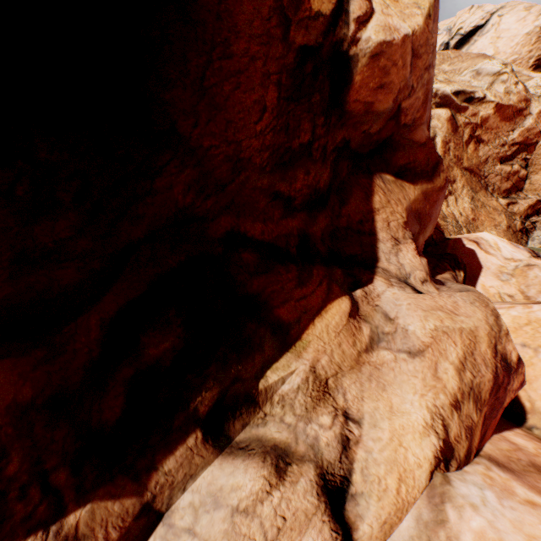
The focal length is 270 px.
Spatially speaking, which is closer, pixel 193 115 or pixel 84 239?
pixel 84 239

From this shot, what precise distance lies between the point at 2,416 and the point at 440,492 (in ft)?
14.4

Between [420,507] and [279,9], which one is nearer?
[420,507]

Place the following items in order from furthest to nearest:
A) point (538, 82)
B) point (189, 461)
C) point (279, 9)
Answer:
point (538, 82)
point (279, 9)
point (189, 461)

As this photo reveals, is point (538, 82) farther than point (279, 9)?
Yes

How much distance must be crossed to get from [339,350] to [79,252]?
11.1 feet

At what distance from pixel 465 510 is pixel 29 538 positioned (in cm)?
387

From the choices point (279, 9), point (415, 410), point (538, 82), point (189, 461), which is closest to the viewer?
point (189, 461)

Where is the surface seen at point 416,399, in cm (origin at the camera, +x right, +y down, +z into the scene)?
(192, 169, 356)

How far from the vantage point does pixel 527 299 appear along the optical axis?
9.42 metres

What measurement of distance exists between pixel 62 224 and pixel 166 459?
2.75 metres

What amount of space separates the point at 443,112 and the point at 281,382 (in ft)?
59.0

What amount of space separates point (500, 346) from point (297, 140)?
4607 mm

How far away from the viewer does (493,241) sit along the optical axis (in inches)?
494

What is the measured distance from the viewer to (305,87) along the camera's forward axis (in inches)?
169

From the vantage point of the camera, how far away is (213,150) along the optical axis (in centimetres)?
379

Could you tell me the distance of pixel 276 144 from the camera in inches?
170

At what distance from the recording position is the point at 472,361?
155 inches

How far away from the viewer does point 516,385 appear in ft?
14.0

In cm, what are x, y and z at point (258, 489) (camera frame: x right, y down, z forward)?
(-12, 216, 268)

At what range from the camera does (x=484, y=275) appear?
10.7m

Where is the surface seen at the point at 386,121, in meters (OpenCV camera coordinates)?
(2.23, -2.87, 5.20)

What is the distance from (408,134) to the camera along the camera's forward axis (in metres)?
6.09
